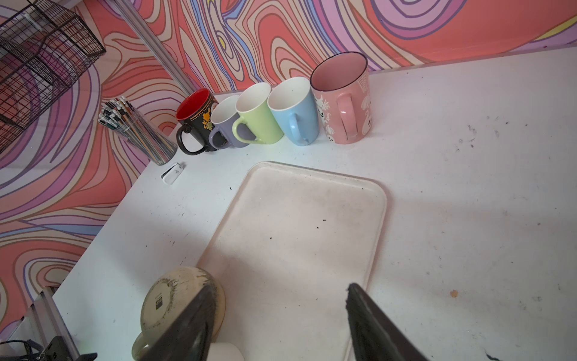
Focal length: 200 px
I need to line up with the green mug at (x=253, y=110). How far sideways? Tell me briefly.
0.040m to the left, more or less.
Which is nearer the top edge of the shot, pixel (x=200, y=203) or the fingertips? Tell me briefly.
Pixel (x=200, y=203) is closer to the top edge than the fingertips.
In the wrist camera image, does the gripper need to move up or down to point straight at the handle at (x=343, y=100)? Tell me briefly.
Should be up.
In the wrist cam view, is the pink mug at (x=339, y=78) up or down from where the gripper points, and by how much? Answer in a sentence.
The pink mug at (x=339, y=78) is 0.078m up.
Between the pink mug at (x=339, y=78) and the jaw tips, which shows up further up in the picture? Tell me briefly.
The pink mug at (x=339, y=78) is further up in the picture.
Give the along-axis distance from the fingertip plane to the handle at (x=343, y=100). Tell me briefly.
Approx. 0.238m.
